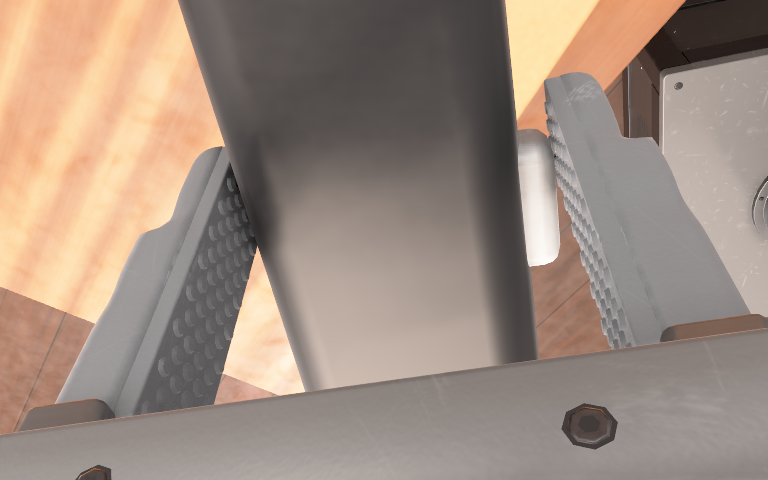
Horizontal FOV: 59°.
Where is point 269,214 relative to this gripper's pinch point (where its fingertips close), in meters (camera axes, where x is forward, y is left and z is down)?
(-0.015, 0.026, 0.015)

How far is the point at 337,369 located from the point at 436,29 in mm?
80

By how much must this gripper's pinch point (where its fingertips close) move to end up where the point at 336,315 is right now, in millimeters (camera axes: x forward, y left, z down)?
(-4, 13, 37)

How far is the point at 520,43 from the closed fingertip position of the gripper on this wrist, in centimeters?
26.3

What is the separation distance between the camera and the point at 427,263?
14.1 centimetres

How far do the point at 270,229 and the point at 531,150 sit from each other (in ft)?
0.184

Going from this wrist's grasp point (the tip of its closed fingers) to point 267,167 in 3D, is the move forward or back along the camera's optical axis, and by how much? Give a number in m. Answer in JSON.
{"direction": "back", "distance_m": 0.021}

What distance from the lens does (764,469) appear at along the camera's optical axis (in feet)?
0.178

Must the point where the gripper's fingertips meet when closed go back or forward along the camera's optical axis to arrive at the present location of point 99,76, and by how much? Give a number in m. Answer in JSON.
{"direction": "forward", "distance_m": 0.311}

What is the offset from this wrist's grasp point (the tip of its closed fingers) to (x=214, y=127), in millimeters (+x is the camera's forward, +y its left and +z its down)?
(333, 124, -60)

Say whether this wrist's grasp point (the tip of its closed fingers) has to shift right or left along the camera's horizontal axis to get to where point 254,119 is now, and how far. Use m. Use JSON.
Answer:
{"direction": "left", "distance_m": 0.027}

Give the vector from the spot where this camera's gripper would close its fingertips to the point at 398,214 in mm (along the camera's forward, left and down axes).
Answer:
(-18, 0, 15)

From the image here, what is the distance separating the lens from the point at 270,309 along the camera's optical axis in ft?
1.968

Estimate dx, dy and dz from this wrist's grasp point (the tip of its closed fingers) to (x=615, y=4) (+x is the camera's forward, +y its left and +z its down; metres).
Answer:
(0.268, -0.141, -0.126)

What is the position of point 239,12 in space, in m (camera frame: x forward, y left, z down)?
(0.117, 0.025, -0.039)

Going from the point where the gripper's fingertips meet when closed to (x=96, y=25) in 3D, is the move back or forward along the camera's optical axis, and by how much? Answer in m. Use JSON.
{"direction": "forward", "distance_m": 0.288}

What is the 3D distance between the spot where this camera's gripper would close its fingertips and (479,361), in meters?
0.052

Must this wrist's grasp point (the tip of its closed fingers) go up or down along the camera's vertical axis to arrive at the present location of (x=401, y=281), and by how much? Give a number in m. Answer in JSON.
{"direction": "down", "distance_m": 0.029}

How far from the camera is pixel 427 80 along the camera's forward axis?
12.1 cm

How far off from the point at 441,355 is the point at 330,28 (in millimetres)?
76
